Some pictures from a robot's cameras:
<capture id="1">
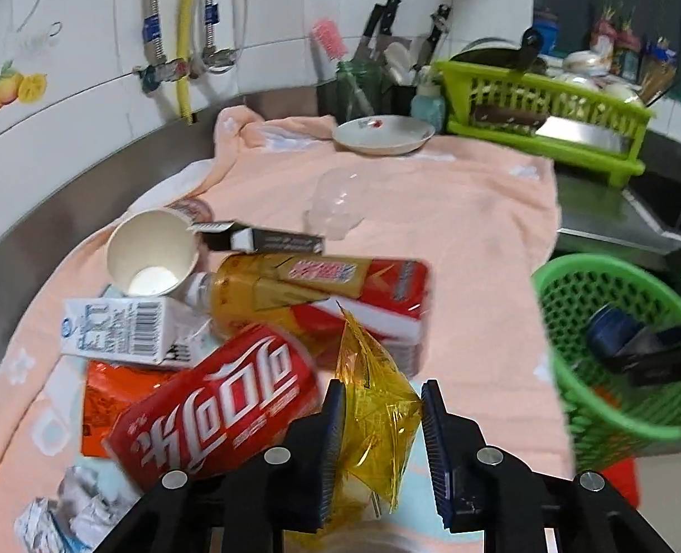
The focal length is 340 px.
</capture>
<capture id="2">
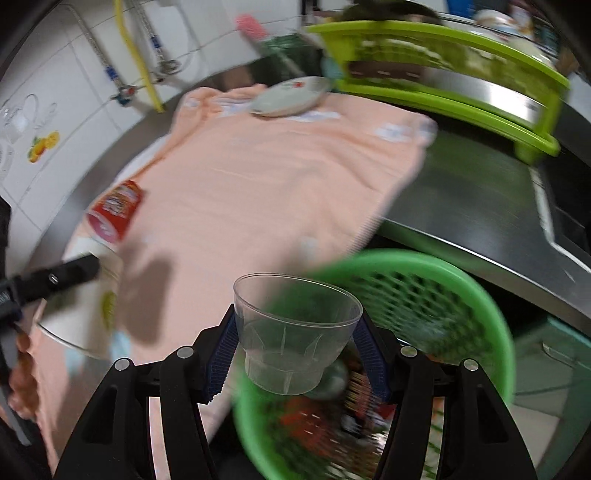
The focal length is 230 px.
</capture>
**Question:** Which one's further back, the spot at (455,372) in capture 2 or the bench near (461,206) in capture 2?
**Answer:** the bench near (461,206) in capture 2

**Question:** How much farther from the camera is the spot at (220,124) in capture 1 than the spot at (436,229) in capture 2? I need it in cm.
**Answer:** 36.8 centimetres

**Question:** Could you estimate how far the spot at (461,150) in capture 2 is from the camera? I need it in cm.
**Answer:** 24.1 centimetres

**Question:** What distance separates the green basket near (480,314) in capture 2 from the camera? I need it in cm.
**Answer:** 16.7 centimetres

